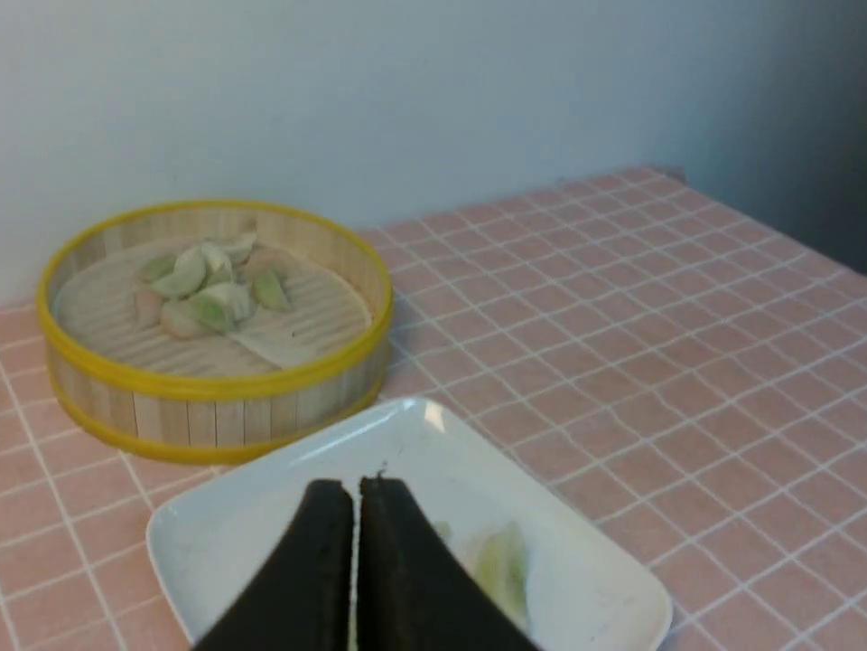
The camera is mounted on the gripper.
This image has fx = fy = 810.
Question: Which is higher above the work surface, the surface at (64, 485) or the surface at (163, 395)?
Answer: surface at (163, 395)

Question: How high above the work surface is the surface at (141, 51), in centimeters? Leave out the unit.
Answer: 19.6

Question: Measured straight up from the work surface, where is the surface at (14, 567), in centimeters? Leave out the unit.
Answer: 0.0

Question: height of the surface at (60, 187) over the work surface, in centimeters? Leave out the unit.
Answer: 9.6

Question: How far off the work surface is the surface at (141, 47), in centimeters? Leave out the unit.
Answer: 20.0

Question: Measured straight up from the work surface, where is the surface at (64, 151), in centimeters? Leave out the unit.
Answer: 12.5

